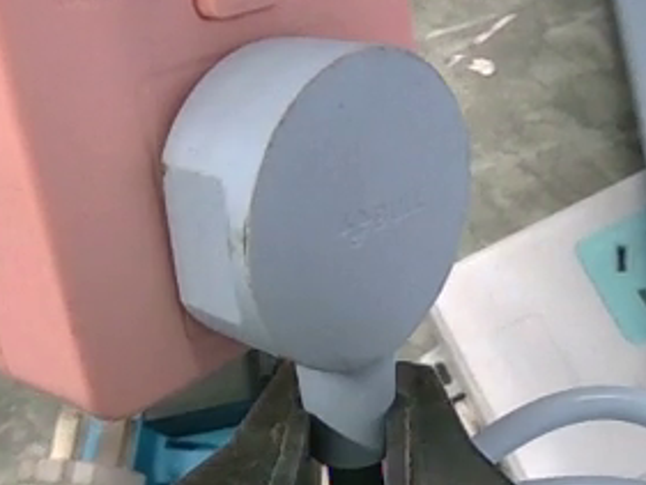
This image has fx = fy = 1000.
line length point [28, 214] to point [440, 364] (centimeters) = 20.6
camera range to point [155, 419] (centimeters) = 27.0
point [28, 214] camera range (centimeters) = 10.2
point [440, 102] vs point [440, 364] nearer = point [440, 102]
